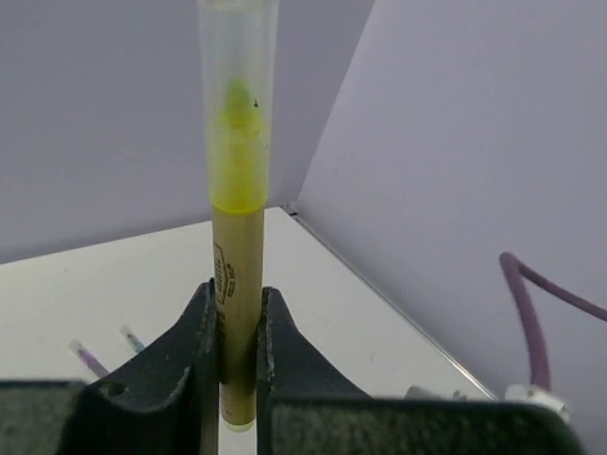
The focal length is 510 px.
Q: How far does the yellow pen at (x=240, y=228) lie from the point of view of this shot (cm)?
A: 10.4
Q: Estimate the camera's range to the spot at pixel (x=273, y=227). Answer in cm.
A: 95.0
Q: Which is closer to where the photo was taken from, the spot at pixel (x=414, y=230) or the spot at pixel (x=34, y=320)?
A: spot at pixel (x=34, y=320)
